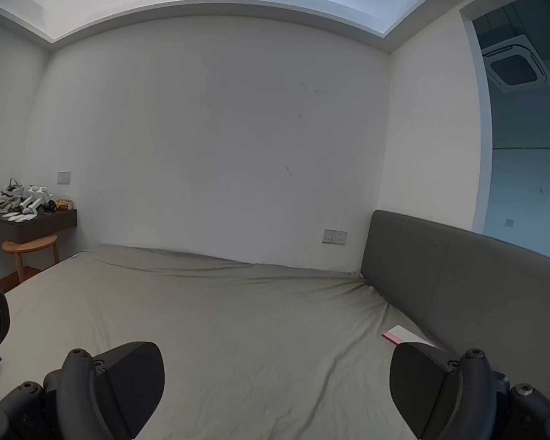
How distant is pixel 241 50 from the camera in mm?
1264

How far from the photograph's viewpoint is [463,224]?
2.417 ft

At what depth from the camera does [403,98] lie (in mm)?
1235

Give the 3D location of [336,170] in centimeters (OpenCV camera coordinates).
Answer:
(42.1, -34.7, 145.3)

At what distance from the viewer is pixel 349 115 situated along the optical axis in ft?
4.619

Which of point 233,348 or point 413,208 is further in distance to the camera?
point 413,208

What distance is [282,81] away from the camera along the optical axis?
1329 mm

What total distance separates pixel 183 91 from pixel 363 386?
71.59 inches

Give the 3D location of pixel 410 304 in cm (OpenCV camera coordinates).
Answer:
(69.8, 41.8, 92.2)

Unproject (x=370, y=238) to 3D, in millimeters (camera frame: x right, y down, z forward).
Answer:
(672, 122, 1442)

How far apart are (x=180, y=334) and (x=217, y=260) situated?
77.9 centimetres

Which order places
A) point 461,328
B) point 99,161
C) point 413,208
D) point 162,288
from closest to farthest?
1. point 461,328
2. point 162,288
3. point 413,208
4. point 99,161

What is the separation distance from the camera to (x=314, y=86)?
53.36 inches

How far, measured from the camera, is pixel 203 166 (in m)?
1.360

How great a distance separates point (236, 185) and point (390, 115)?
125.2 cm

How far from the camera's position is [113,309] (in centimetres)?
66.7

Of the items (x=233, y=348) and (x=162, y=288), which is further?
(x=162, y=288)

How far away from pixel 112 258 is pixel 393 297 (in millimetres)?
1716

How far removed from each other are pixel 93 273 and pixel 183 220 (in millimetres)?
678

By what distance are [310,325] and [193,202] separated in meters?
1.043

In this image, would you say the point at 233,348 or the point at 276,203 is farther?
the point at 276,203

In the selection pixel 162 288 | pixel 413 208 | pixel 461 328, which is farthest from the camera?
pixel 413 208

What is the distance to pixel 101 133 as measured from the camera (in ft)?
4.040
